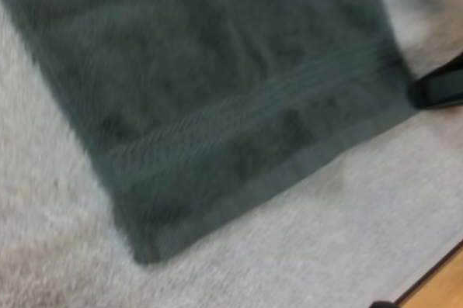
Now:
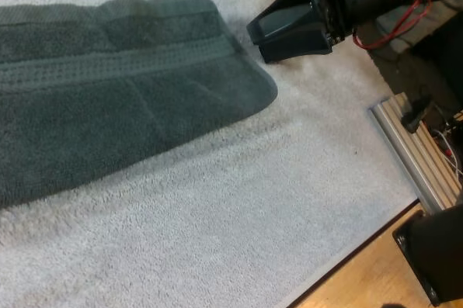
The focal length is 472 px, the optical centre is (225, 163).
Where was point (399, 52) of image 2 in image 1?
out of view
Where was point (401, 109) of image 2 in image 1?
out of view
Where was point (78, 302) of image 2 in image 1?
[193, 294]
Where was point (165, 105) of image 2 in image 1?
[288, 51]
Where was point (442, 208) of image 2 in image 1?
out of view
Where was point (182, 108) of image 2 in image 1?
[306, 52]
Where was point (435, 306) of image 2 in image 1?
out of view
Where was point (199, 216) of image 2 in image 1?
[319, 188]
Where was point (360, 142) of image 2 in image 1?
out of view
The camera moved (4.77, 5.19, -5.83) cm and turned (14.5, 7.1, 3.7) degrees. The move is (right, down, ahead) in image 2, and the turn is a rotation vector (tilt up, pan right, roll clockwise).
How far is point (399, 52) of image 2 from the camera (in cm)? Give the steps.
In image 1: out of view, so can't triangulate
Estimated depth ≈ 124.7 cm
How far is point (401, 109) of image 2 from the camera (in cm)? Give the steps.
In image 1: out of view, so can't triangulate
Estimated depth ≈ 57.6 cm
